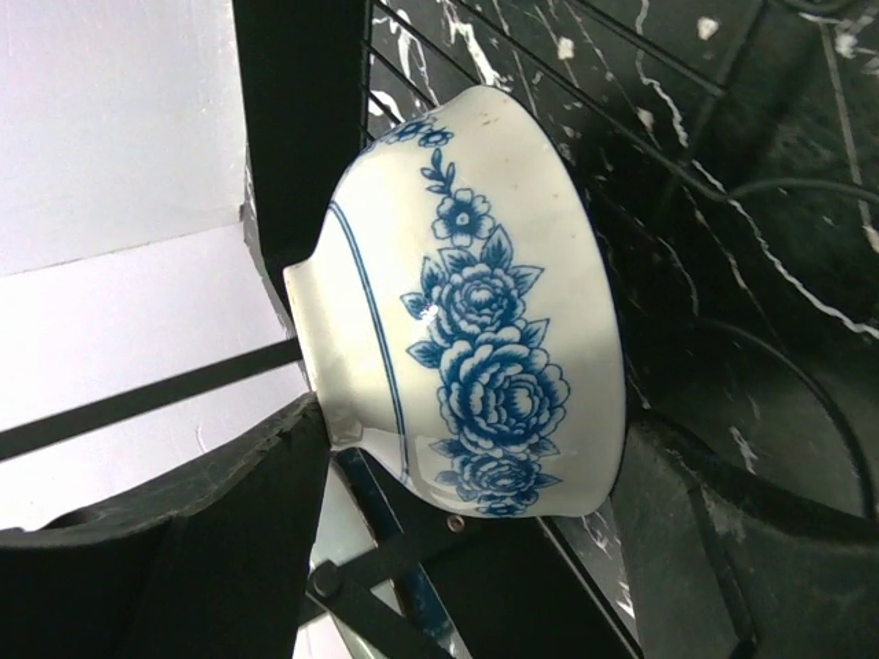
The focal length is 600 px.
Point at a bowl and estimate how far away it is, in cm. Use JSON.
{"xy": [449, 287], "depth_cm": 11.4}
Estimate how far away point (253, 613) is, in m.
0.096
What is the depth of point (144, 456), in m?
0.546
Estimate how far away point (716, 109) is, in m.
0.139
